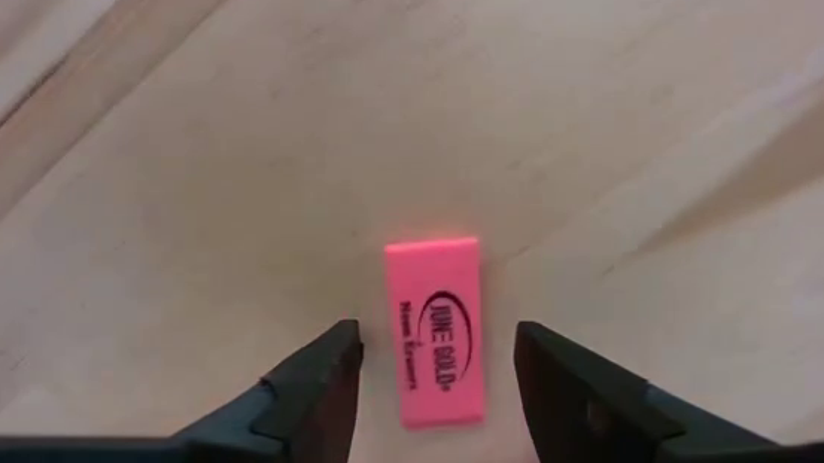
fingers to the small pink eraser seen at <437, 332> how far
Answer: Around 0.4 cm
